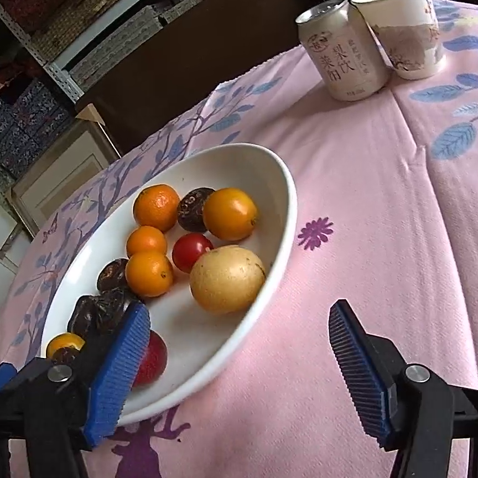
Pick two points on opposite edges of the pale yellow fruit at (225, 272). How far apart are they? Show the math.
Real span ≈ 3.6 cm
Edge pixels: (220, 247), (234, 311)
Span in pixels = sqrt((234 - 220)^2 + (311 - 247)^2) = 66 px
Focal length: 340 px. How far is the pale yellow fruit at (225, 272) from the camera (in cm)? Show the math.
Distance = focal length * real span / span in pixels = 340 * 3.6 / 66 = 18.5 cm
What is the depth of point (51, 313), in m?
0.284
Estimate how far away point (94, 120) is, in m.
1.102
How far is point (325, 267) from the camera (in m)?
0.194
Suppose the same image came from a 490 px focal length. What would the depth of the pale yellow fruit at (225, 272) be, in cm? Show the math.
Distance = focal length * real span / span in pixels = 490 * 3.6 / 66 = 26.7 cm
